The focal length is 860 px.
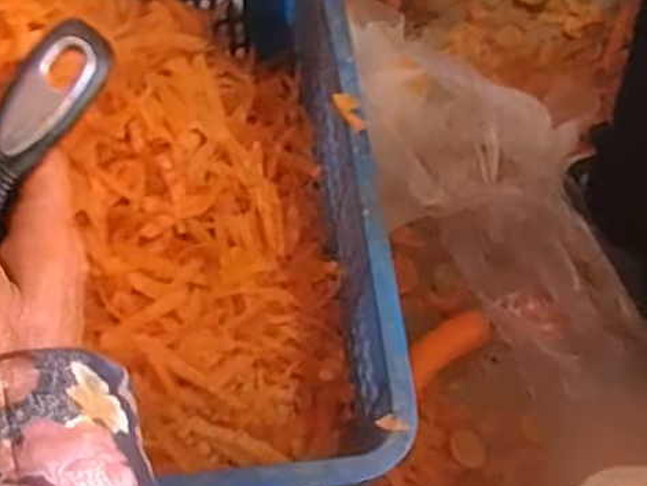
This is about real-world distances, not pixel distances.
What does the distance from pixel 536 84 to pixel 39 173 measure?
28.06 inches

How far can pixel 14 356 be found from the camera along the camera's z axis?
0.32 m

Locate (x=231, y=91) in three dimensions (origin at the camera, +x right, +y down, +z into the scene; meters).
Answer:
(-0.087, -0.140, 0.809)

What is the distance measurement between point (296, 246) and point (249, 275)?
60mm

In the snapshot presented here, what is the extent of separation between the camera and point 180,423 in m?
0.70

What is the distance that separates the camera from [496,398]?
837 mm

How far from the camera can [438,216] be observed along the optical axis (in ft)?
2.83

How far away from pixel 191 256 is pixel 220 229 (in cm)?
3.6

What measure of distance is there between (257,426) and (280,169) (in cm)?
23.4

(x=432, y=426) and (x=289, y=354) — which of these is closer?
(x=289, y=354)

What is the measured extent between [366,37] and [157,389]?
0.47m

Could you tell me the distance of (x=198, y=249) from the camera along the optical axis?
0.74 meters

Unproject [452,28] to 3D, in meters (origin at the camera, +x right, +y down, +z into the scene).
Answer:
(0.146, -0.244, 1.033)

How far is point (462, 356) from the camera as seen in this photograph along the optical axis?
86.0cm

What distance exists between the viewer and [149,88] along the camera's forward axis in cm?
74.7

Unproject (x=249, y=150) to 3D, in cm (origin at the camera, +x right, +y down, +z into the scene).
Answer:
(-6.7, -8.2, 77.3)

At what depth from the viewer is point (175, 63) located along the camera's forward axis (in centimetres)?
78.4

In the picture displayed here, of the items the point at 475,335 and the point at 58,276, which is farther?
the point at 475,335

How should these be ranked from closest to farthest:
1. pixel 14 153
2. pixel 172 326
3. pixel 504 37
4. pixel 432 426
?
pixel 14 153 → pixel 172 326 → pixel 432 426 → pixel 504 37

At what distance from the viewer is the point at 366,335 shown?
61.7 centimetres

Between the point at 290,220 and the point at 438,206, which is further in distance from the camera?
the point at 438,206

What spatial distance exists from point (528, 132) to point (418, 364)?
9.71 inches

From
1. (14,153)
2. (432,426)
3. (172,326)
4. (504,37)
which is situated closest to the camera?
(14,153)
